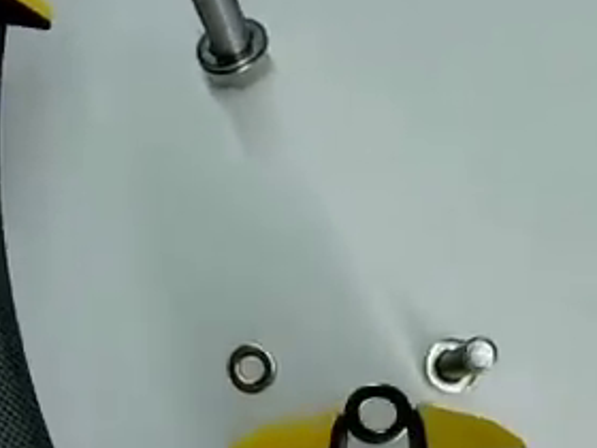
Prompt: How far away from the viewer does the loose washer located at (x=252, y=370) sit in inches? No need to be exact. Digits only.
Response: 7

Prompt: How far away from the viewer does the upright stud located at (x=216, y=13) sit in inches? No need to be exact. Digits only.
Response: 7

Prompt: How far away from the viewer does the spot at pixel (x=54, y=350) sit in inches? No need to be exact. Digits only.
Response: 7

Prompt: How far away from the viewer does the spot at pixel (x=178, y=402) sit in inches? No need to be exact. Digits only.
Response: 7

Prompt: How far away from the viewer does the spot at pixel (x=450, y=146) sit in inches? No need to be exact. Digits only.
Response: 7

